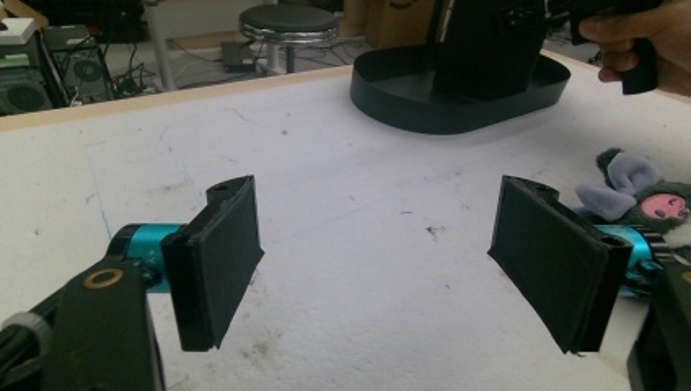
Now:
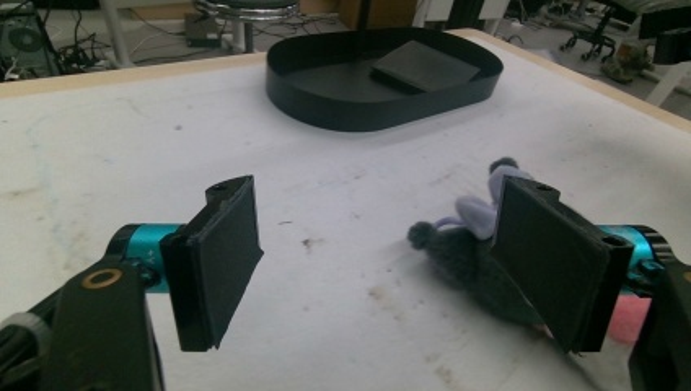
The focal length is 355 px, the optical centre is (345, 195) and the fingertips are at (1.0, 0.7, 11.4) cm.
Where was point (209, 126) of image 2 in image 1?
[310, 131]
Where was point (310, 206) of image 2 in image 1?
[423, 198]
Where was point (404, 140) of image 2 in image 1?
[489, 142]
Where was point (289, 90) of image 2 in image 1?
[378, 96]
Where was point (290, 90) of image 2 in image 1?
[380, 96]
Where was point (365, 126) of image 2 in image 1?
[451, 129]
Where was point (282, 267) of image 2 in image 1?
[415, 250]
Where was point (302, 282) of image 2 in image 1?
[437, 263]
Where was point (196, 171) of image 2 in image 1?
[311, 169]
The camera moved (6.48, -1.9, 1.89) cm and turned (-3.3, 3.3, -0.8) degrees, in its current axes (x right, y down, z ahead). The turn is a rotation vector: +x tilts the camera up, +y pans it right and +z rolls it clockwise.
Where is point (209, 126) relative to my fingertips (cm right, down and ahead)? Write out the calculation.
Match in image 1: (310, 131)
Lens distortion: small
Without the rotation = (310, 131) rotated by (3.3, -3.3, 0.8) degrees = (290, 108)
Disparity in x = 290 - 209 = 81 px
Pixels from centre = 290 - 345 = -55 px
Depth = (focal length · move right - pixels from centre · move ahead) / disparity = (355 · 6.48 - (-55) · 1.89) / 81 = (2300.4 - (-103.95)) / 81 = 2404.35 / 81 = 29.7 cm
Right of the camera = (x - centre x) · depth / focal length = (209 - 345) · 29.7 / 355 = -11.4 cm
Down from the camera = (y - centre y) · depth / focal length = (126 - 195) · 29.7 / 355 = -5.8 cm
From the fingertips = (right, down, depth) - fingertips = (-11.4, -5.8, 29.7) - (1.0, 0.7, 11.4) = (-12.4, -6.5, 18.3) cm
Between the fingers? no
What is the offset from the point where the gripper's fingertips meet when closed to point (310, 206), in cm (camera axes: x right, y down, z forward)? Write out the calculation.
Match in image 1: (423, 198)
Lens distortion: small
Without the rotation = (423, 198) rotated by (3.3, -3.3, 0.8) degrees = (402, 179)
Disparity in x = 402 - 310 = 92 px
Pixels from centre = 402 - 345 = 57 px
Depth = (focal length · move right - pixels from centre · move ahead) / disparity = (355 · 6.48 - 57 · 1.89) / 92 = (2300.4 - 107.73) / 92 = 2192.67 / 92 = 23.8 cm
Right of the camera = (x - centre x) · depth / focal length = (310 - 345) · 23.8 / 355 = -2.3 cm
Down from the camera = (y - centre y) · depth / focal length = (206 - 195) · 23.8 / 355 = 0.7 cm
From the fingertips = (right, down, depth) - fingertips = (-2.3, 0.7, 23.8) - (1.0, 0.7, 11.4) = (-3.3, 0.0, 12.4) cm
Between the fingers? no
